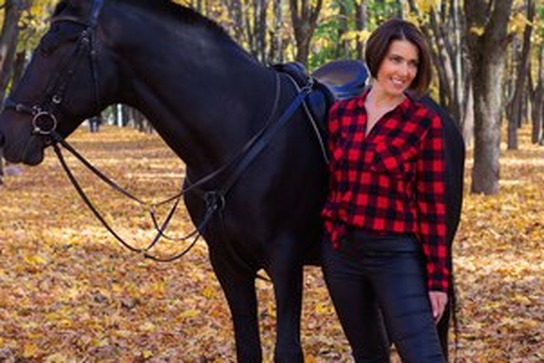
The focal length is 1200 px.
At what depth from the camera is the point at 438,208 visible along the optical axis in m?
5.24

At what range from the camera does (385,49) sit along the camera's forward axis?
5.26 metres

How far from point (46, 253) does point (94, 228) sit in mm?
3146

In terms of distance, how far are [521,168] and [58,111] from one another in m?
25.1

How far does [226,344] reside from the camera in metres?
9.55

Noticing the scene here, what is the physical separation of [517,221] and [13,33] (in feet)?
42.6

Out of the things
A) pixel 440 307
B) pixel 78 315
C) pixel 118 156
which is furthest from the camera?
pixel 118 156

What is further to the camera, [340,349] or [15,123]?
[340,349]

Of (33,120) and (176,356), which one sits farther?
(176,356)

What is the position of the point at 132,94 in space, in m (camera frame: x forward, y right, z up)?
(5.84, -0.67, 0.42)

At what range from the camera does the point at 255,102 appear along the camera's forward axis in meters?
5.87

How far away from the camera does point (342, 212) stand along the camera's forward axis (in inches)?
211

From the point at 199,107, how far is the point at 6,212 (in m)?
14.8

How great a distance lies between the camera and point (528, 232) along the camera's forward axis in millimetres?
16459

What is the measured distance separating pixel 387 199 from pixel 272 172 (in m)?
0.68

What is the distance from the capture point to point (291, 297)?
18.7 feet

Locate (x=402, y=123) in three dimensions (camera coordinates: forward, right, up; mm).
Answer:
(5274, 570, 253)

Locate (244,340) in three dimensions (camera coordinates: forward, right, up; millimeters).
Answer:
(5962, -135, -793)

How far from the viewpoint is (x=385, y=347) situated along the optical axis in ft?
18.7

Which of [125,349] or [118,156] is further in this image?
[118,156]

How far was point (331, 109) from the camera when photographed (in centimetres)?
559

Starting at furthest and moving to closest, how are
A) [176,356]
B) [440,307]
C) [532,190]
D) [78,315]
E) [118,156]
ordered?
[118,156] → [532,190] → [78,315] → [176,356] → [440,307]

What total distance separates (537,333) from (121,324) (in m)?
3.53
